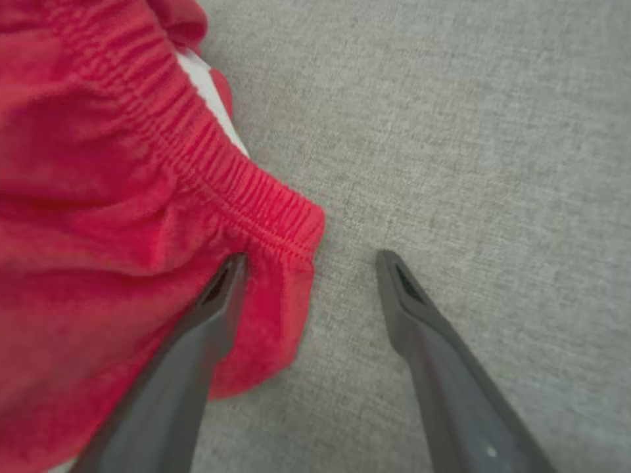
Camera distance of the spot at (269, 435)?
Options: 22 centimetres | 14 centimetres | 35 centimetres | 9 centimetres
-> 9 centimetres
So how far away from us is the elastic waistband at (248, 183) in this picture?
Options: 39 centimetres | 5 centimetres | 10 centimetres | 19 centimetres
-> 10 centimetres
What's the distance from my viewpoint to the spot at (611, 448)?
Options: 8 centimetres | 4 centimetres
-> 8 centimetres
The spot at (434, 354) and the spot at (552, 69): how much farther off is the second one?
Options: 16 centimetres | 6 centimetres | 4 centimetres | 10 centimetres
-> 4 centimetres
